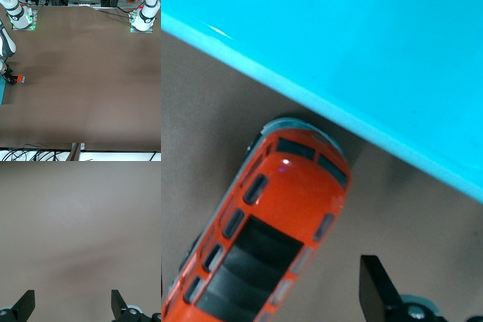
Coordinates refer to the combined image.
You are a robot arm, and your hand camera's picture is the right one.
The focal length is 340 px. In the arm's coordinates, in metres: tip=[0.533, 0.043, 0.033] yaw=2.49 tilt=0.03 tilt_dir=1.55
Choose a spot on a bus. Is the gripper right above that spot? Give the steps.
Bus: at (267, 229)
Spot straight below the gripper: (263, 261)
Gap right in the image ≈ 0.002 m
Gap up in the image ≈ 0.023 m
Image right, in the arm's axes = (cos(yaw), sin(yaw)) = (cos(2.49), sin(2.49)) = (-0.795, 0.606)
Image up, in the arm's axes = (-sin(yaw), cos(yaw)) = (-0.606, -0.795)
Move = gap right × image right + gap up × image up = 0.002 × (-0.795, 0.606) + 0.023 × (-0.606, -0.795) = (-0.016, -0.017) m
New position = tip + move = (0.533, 0.043) + (-0.016, -0.017) = (0.517, 0.026) m
Length of the move = √((-0.016)² + (-0.017)²) = 0.023 m
Lined up (within 0.02 m)? 0.023 ≥ 0.02, so no
